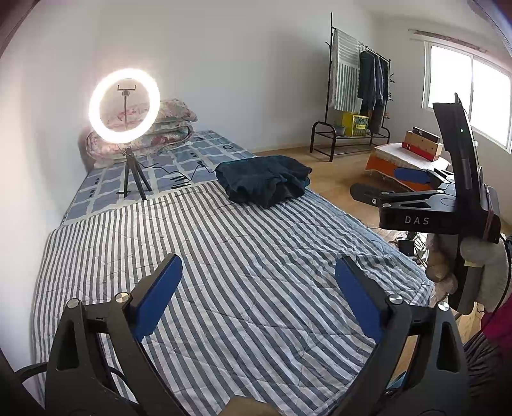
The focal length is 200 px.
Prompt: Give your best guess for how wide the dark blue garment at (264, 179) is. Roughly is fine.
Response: Around 0.32m

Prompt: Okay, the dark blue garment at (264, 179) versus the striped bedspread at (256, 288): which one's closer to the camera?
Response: The striped bedspread

